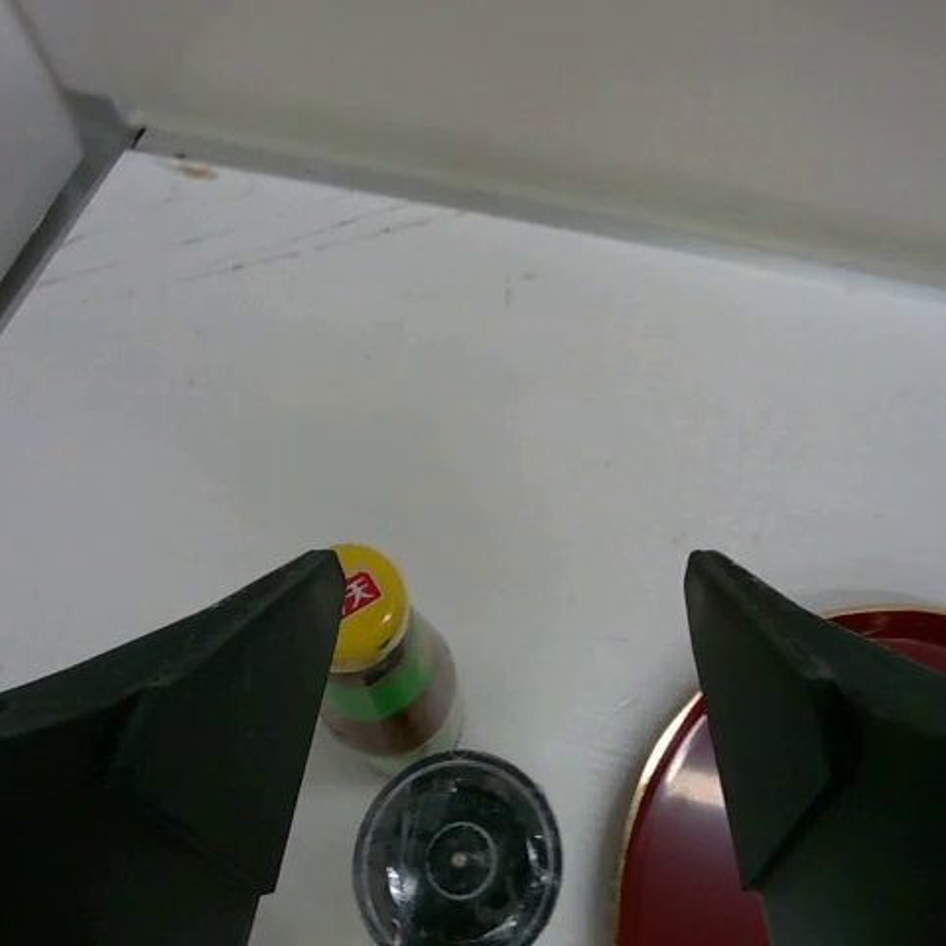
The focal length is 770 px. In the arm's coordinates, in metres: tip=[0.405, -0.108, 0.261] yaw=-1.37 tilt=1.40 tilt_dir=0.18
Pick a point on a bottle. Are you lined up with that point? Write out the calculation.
Bottle: pixel (389, 704)
Going straight down, the gripper lands at: (480, 774)
Error right in the image ≈ -0.032 m
Error up in the image ≈ -0.001 m
Image right, in the arm's axes = (cos(yaw), sin(yaw)) = (cos(-1.37), sin(-1.37)) = (0.199, -0.980)
Image up, in the arm's axes = (-sin(yaw), cos(yaw)) = (0.980, 0.199)
Move = error right × image right + error up × image up = -0.032 × (0.199, -0.980) + (-0.001) × (0.980, 0.199) = (-0.007, 0.031) m
New position = tip + move = (0.405, -0.108) + (-0.007, 0.031) = (0.398, -0.077) m
Length of the move = √((-0.007)² + 0.031²) = 0.032 m
Lined up (within 0.02 m)? 0.032 ≥ 0.02, so no
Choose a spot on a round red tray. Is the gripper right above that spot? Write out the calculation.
Round red tray: pixel (682, 897)
Going straight down, the gripper lands at: (480, 774)
Error right in the image ≈ 0.091 m
Error up in the image ≈ -0.052 m
Image right, in the arm's axes = (cos(yaw), sin(yaw)) = (cos(-1.37), sin(-1.37)) = (0.199, -0.980)
Image up, in the arm's axes = (-sin(yaw), cos(yaw)) = (0.980, 0.199)
Move = error right × image right + error up × image up = 0.091 × (0.199, -0.980) + (-0.052) × (0.980, 0.199) = (-0.033, -0.100) m
New position = tip + move = (0.405, -0.108) + (-0.033, -0.100) = (0.372, -0.208) m
Length of the move = √((-0.033)² + (-0.100)²) = 0.105 m
Lined up (within 0.02 m)? 0.105 ≥ 0.02, so no
